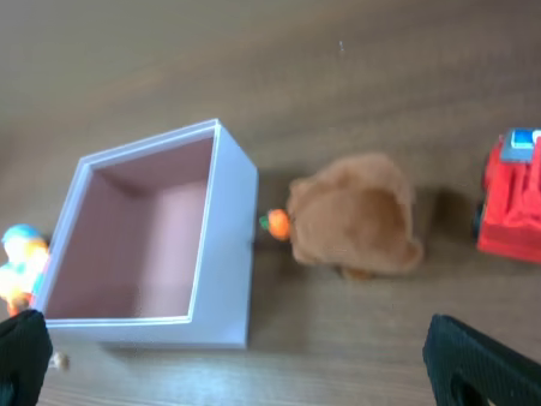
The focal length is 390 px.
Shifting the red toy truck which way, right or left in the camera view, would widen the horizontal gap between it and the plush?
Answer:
right
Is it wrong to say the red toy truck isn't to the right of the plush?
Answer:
yes
